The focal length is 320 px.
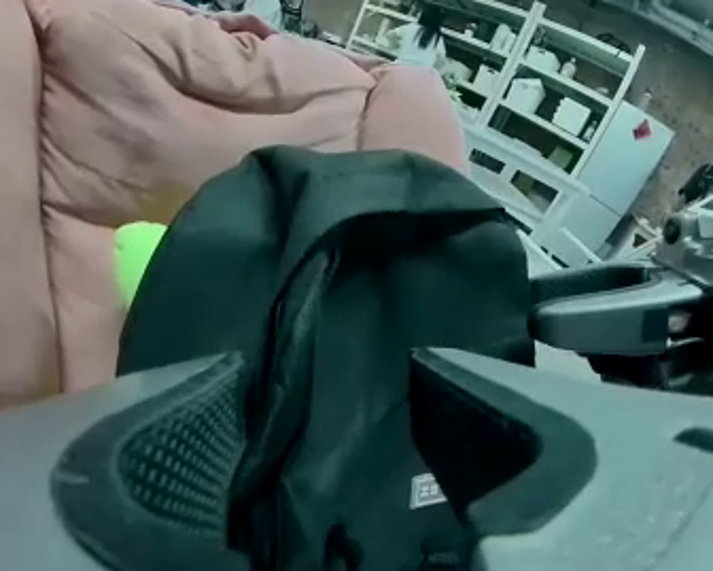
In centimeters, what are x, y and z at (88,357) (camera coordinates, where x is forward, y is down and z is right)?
(24.1, 7.9, -23.6)

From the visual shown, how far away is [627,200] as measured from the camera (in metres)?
2.377

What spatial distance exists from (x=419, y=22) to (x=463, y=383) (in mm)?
3579

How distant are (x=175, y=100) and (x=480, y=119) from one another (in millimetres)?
3331

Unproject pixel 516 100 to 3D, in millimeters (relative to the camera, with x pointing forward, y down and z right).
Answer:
(2595, -1696, 1605)

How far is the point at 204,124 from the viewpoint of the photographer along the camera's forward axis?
0.803 ft

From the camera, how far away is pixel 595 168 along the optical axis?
2.388m

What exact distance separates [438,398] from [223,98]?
29.4 cm

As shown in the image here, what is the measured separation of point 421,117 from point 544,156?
3167 millimetres

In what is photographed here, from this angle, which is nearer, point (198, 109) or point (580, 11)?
point (198, 109)

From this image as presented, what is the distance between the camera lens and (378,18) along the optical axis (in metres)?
2.984

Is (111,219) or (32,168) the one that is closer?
(32,168)

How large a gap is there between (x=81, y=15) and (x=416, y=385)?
0.341 metres

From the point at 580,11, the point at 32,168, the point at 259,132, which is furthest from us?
the point at 580,11

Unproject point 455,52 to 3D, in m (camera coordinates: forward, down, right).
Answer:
(2.759, -2.419, 1.124)

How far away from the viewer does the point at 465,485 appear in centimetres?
8.1

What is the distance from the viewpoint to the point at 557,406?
61 millimetres

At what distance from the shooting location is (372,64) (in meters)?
0.380

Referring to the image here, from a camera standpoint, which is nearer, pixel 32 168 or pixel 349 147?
pixel 32 168

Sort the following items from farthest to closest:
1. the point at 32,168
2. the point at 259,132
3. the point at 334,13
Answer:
the point at 334,13 → the point at 259,132 → the point at 32,168

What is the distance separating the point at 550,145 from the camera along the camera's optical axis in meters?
2.709

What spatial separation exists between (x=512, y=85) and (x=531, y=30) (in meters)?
0.575

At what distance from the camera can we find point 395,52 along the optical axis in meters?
2.897
